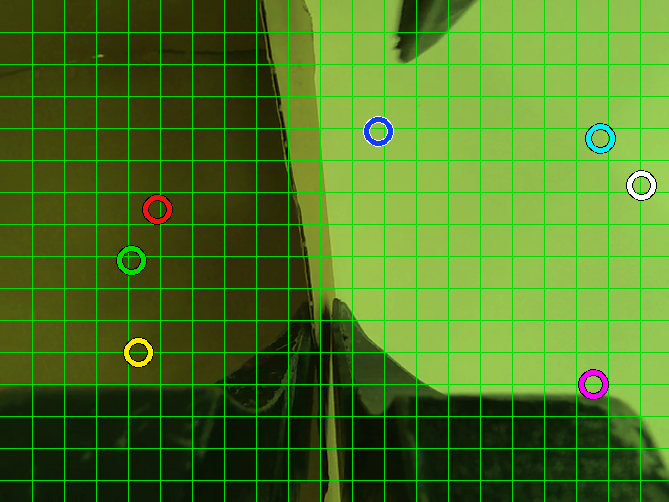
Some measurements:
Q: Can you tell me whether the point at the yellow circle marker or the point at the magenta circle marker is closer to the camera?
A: the point at the yellow circle marker
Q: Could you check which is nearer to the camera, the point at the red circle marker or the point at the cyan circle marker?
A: the point at the red circle marker
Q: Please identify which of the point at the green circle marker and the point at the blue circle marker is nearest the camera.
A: the point at the green circle marker
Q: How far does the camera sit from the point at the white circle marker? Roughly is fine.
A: 472 mm
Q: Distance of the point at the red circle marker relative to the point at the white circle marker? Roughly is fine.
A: 531 mm
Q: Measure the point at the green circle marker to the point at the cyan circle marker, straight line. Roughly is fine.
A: 508 mm
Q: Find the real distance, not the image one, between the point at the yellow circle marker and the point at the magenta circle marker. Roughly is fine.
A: 640 mm
